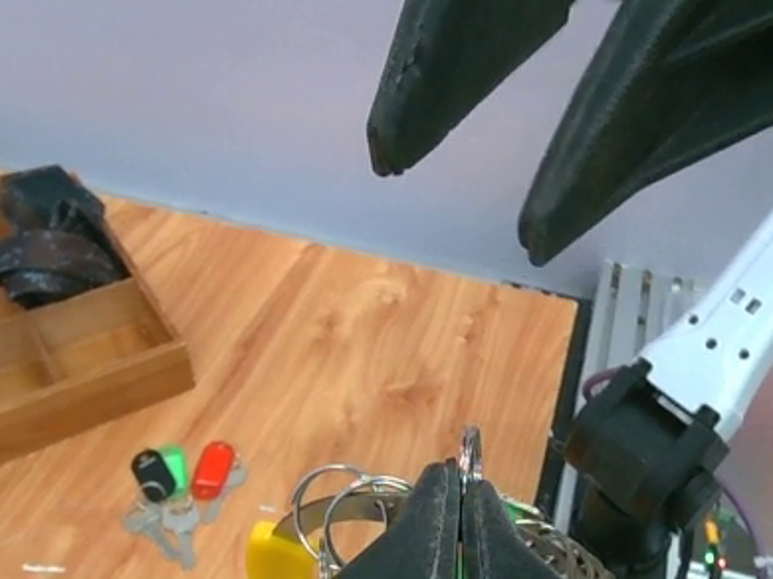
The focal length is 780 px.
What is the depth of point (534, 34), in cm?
16.2
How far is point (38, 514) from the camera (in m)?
0.51
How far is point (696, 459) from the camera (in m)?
0.42
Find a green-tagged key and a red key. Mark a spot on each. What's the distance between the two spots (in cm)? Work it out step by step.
Green-tagged key: pixel (171, 453), depth ≈ 55.3 cm
Red key: pixel (217, 463), depth ≈ 55.0 cm
Gap across the image ≈ 3.5 cm
Depth gap = 55.3 − 55.0 = 0.3 cm
Total distance = √(gap across the image² + depth gap²) = √(3.5² + 0.3²) = 3.5 cm
